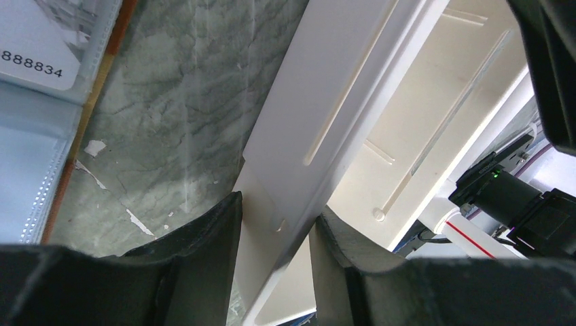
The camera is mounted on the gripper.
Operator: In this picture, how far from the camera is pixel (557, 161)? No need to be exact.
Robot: approximately 59 centimetres
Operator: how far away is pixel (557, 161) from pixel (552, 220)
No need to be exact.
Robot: approximately 35 centimetres
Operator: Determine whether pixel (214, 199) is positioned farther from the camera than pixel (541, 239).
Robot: no
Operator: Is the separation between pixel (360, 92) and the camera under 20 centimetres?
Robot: yes
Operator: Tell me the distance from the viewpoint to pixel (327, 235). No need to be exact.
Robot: approximately 9 centimetres
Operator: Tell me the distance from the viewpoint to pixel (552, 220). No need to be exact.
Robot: approximately 34 centimetres
